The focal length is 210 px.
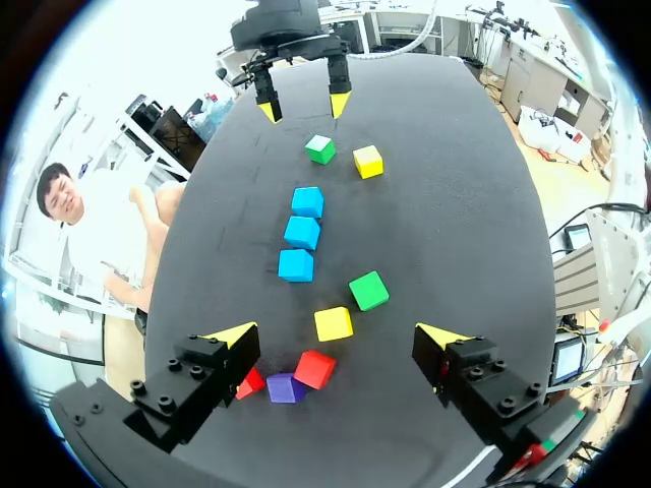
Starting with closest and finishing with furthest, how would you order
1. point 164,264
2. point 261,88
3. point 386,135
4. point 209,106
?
point 261,88 < point 386,135 < point 164,264 < point 209,106

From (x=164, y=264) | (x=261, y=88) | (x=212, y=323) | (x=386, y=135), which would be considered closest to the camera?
(x=261, y=88)

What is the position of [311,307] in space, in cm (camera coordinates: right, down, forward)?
(-2.7, 6.8, 23.9)

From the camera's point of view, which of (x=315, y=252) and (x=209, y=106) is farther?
(x=209, y=106)

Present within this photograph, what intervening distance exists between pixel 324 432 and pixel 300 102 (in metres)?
0.588

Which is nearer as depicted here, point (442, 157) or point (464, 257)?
point (464, 257)

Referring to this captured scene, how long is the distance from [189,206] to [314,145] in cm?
28.4

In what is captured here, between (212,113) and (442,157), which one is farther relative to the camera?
(212,113)

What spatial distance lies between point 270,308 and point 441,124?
39.2cm

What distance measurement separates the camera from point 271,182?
1.050 feet

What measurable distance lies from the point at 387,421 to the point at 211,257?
33.2cm

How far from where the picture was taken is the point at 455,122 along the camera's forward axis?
286 millimetres

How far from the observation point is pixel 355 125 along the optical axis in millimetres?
326

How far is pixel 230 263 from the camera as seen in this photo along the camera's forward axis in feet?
0.935

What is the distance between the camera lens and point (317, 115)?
0.360m

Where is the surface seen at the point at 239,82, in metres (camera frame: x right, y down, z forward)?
(-0.987, -1.711, 1.549)

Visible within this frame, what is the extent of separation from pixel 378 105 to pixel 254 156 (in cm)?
25.5

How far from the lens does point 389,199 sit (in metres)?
0.263

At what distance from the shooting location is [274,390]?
18.4 cm

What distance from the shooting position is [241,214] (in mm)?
312

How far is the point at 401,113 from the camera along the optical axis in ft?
1.038

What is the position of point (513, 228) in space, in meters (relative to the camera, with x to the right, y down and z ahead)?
(0.235, -0.027, 0.210)

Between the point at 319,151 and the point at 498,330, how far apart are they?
1.074 ft
